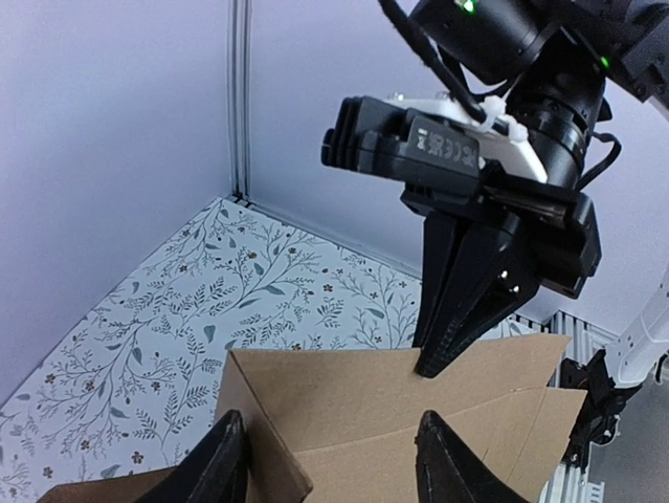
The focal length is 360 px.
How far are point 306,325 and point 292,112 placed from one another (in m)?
0.38

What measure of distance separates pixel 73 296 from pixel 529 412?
0.61 metres

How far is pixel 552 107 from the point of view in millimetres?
154

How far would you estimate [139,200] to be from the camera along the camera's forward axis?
1.728ft

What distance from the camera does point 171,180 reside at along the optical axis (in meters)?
0.58

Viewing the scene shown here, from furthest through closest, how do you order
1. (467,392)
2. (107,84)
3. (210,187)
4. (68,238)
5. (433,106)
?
1. (210,187)
2. (68,238)
3. (107,84)
4. (467,392)
5. (433,106)

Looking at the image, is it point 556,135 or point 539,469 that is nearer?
point 556,135

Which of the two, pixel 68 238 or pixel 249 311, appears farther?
pixel 249 311

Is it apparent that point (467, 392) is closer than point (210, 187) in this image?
Yes

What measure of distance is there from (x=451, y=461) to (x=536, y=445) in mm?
291

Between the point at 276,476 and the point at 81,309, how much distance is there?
1.835ft

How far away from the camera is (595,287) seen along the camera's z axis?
0.56 meters

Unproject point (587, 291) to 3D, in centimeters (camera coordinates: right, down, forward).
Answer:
(49.1, 8.0, 57.1)

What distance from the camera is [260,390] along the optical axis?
0.401ft

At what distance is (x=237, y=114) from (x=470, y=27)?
593mm

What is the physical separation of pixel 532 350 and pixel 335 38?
0.51 m

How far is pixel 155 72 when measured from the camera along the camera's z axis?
439 mm

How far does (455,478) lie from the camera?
62 mm

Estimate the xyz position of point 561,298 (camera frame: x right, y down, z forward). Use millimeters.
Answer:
(449, 93, 605)

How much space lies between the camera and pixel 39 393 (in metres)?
0.38

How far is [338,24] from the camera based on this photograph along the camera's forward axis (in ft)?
1.58

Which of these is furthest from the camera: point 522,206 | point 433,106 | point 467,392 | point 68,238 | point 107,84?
point 68,238

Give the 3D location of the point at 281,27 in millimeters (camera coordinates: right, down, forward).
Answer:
(-90, -379, 521)
